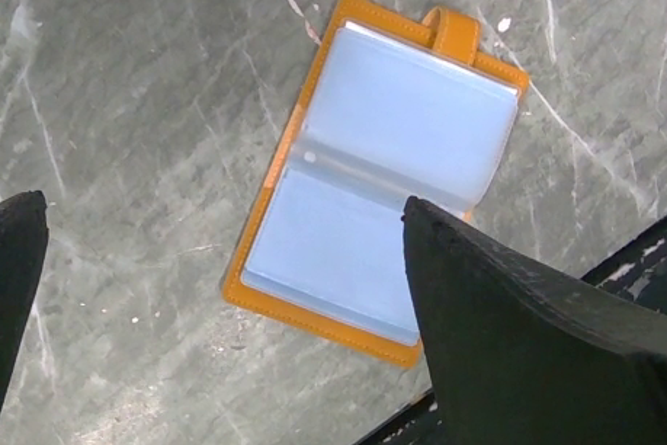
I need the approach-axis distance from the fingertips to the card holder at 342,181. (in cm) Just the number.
9.2
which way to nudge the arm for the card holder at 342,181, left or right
right
